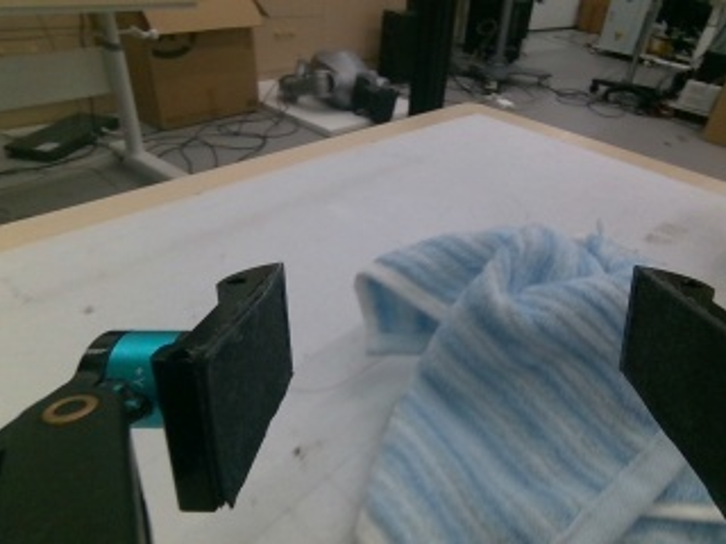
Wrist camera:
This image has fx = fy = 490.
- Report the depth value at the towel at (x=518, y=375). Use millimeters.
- 197 millimeters
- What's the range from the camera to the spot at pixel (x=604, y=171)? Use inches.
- 19.7 inches
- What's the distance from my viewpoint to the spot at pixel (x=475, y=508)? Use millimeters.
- 193 millimeters
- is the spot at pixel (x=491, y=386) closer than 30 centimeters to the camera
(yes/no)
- yes
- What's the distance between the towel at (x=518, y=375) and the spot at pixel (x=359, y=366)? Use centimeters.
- 9.1 centimeters
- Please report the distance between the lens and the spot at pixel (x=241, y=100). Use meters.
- 2.433 meters
